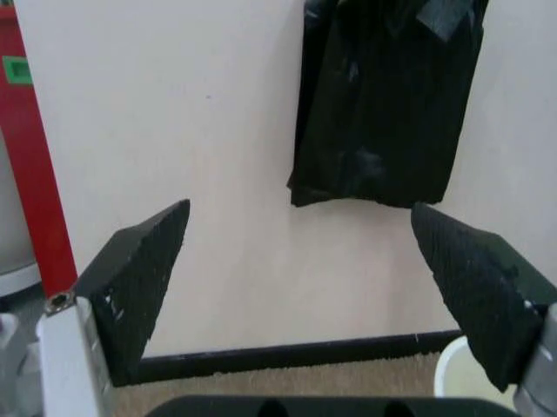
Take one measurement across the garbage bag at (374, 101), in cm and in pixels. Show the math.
True size ≈ 28.9 cm
Edges: (300, 94), (465, 110)
Size in the image = √((465 - 300)² + (110 - 94)²) = 166 px
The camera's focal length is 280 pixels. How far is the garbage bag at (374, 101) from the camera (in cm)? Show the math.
Distance from the camera = focal length · true size / size in the image = 280 · 28.9 / 166 = 48.7 cm
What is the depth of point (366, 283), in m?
0.658
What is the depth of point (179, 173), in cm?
52.0
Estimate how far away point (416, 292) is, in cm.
68.7
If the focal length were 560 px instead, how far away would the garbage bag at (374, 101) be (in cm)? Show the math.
Distance from the camera = focal length · true size / size in the image = 560 · 28.9 / 166 = 97.5 cm
